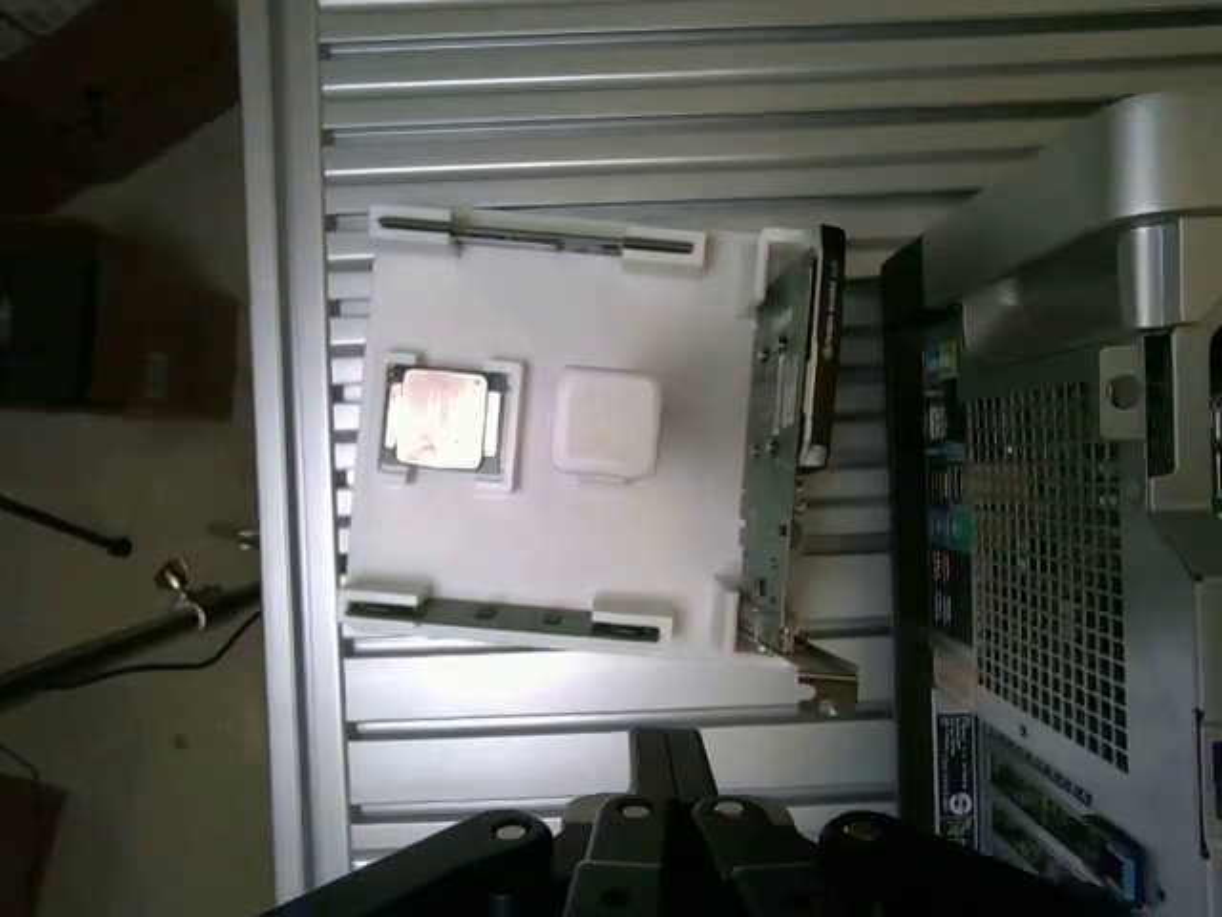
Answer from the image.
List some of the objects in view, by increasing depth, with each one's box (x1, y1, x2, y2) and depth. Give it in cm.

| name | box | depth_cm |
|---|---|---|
| white square box | [552, 367, 663, 481] | 20.1 |
| silver computer case | [884, 92, 1222, 915] | 23.2 |
| white plastic tray | [344, 210, 769, 655] | 34.4 |
| black tripod | [0, 558, 262, 714] | 54.3 |
| cardboard box | [0, 218, 239, 418] | 90.1 |
| cardboard box | [0, 0, 239, 214] | 107.9 |

